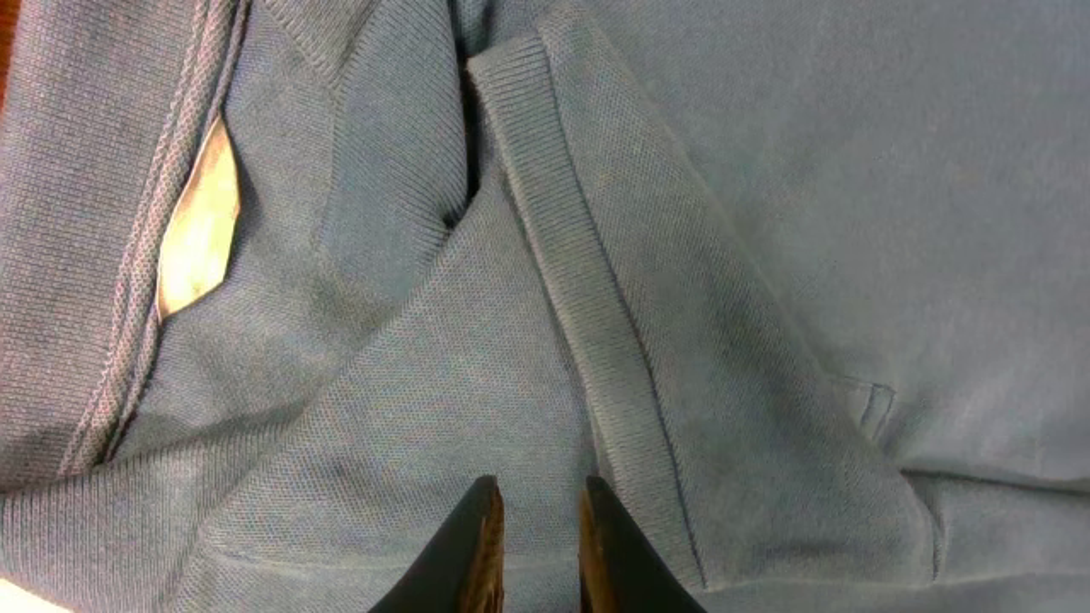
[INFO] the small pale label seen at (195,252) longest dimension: 4.6 centimeters
